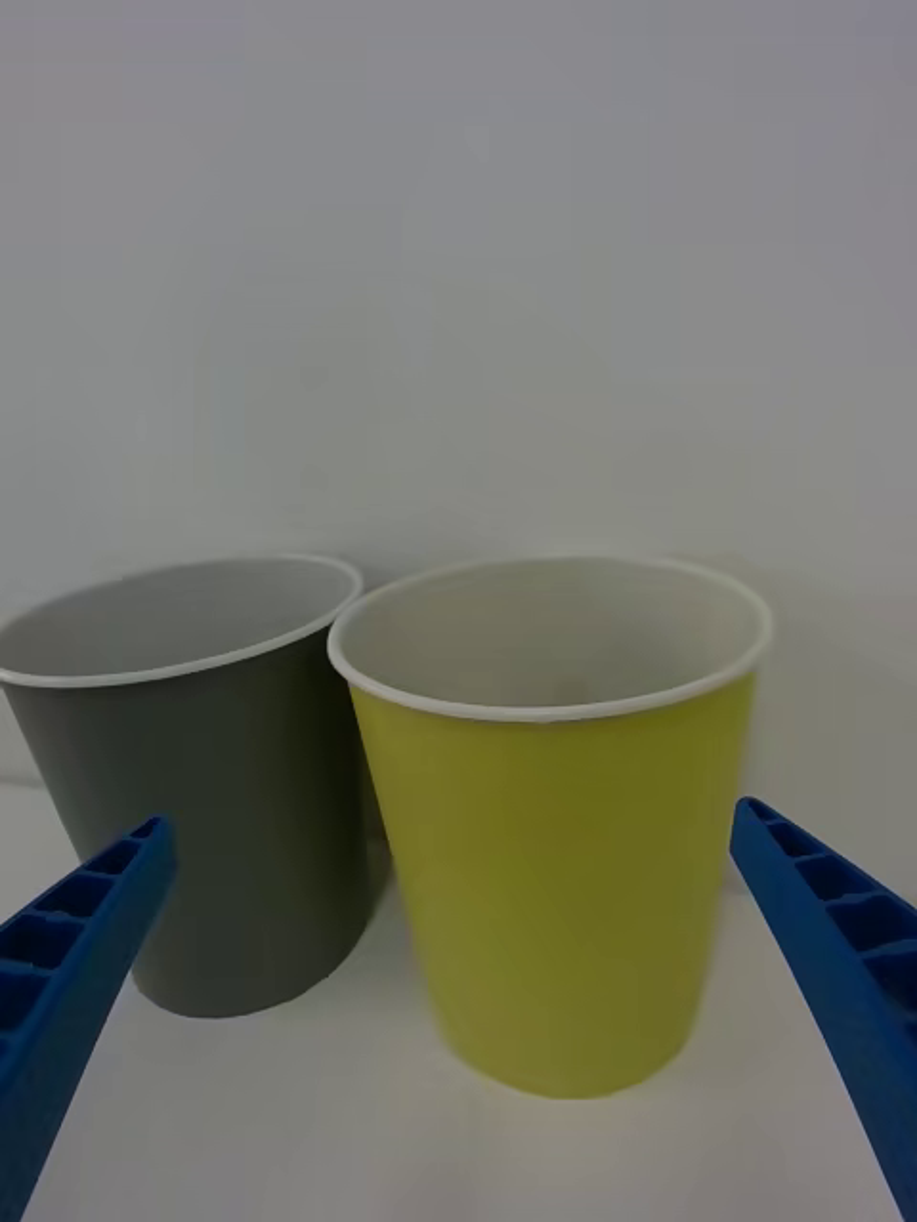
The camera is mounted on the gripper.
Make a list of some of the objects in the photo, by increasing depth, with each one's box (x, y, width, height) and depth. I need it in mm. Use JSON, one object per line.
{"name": "yellow paper cup", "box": [329, 556, 443, 542], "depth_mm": 276}
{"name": "dark gray paper cup", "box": [0, 556, 371, 460], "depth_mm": 352}

